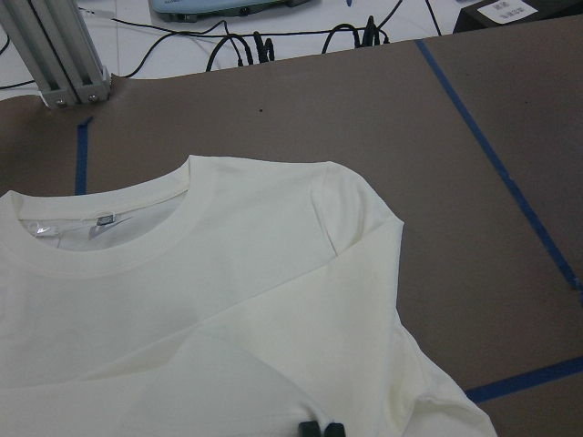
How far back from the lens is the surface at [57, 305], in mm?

333 millimeters, roughly.

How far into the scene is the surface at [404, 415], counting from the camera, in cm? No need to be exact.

That's 28 centimeters.

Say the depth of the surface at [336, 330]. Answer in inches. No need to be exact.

13 inches or so.

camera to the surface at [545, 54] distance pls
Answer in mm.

The depth is 514 millimeters.

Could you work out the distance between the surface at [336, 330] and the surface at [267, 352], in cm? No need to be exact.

About 5 centimeters.

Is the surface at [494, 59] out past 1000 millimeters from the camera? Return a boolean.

false

